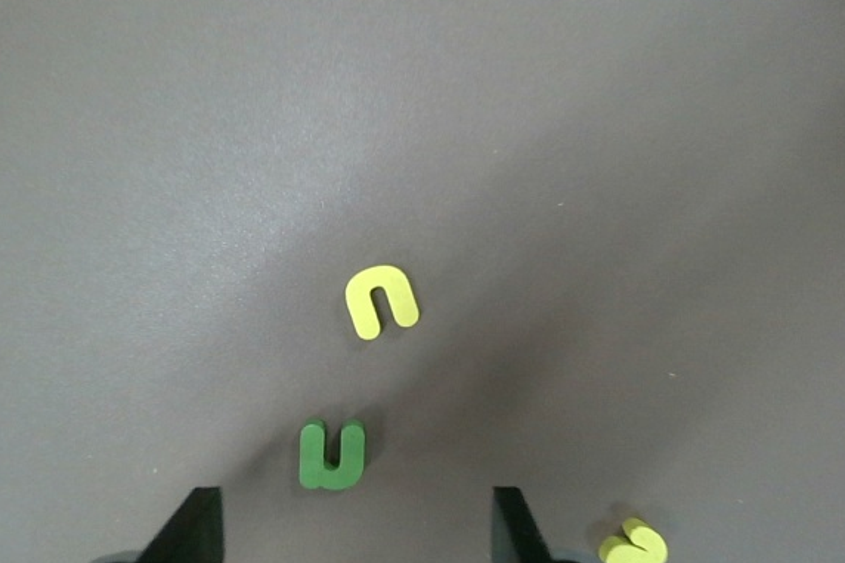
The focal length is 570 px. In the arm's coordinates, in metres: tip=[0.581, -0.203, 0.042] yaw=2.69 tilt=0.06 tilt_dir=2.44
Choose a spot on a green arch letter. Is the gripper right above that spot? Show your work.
Green arch letter: pixel (333, 454)
Where the gripper would land: (357, 451)
Gap right in the image ≈ -0.009 m
Gap up in the image ≈ -0.003 m
Image right, in the arm's axes = (cos(yaw), sin(yaw)) = (cos(2.69), sin(2.69)) = (-0.900, 0.436)
Image up, in the arm's axes = (-sin(yaw), cos(yaw)) = (-0.436, -0.900)
Move = gap right × image right + gap up × image up = -0.009 × (-0.900, 0.436) + (-0.003) × (-0.436, -0.900) = (0.009, -0.001) m
Goal = tip + move = (0.581, -0.203) + (0.009, -0.001) = (0.590, -0.204) m
Length of the move = √(0.009² + (-0.001)²) = 0.009 m
Lined up (within 0.02 m)? 0.009 < 0.02, so yes
